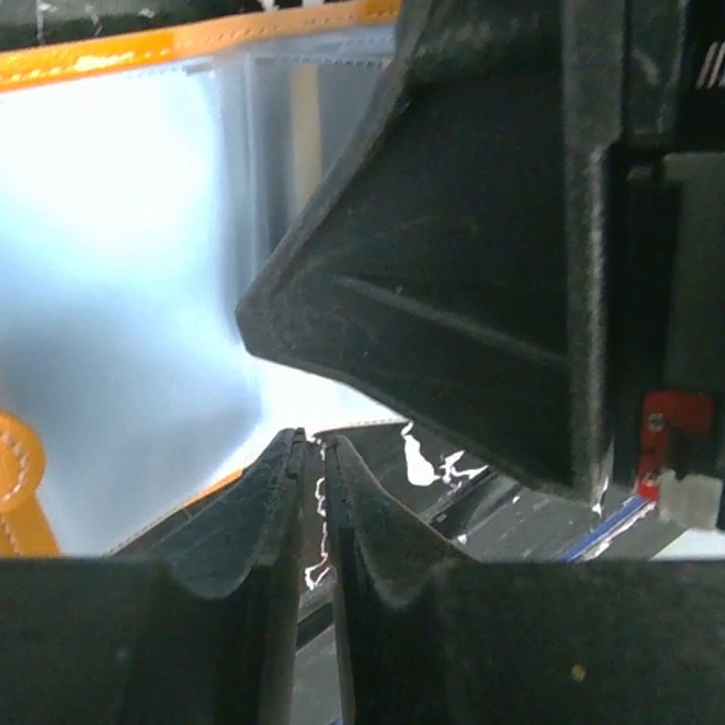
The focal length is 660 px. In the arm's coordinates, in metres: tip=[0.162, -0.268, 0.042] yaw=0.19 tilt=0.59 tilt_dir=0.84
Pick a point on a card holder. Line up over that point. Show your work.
Card holder: pixel (64, 188)
Where the gripper would land: (274, 402)
Gap right in the picture ~ -0.039 m
Gap up in the picture ~ 0.060 m
Picture right, in the arm's axes = (cos(yaw), sin(yaw)) = (cos(0.19), sin(0.19)) = (0.982, 0.189)
Picture up, in the arm's axes = (-sin(yaw), cos(yaw)) = (-0.189, 0.982)
Move = gap right * picture right + gap up * picture up = -0.039 * (0.982, 0.189) + 0.060 * (-0.189, 0.982) = (-0.050, 0.052) m
New position = tip + move = (0.162, -0.268) + (-0.050, 0.052) = (0.112, -0.216) m
Length of the move = sqrt((-0.050)**2 + 0.052**2) = 0.072 m
Lined up before the move (within 0.02 m)? 0.072 >= 0.02, so no
